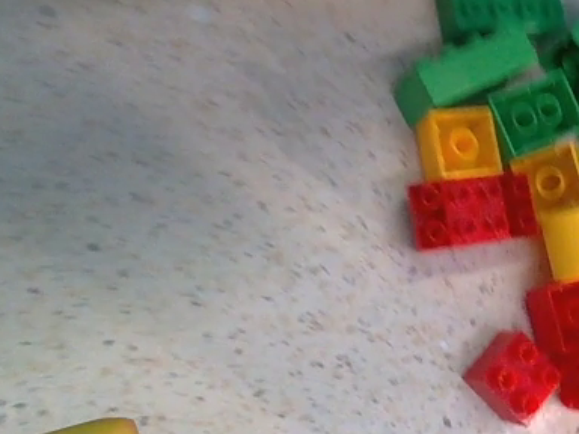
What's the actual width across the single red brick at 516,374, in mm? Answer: 36 mm.
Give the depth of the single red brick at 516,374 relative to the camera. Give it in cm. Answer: 26.5 cm.
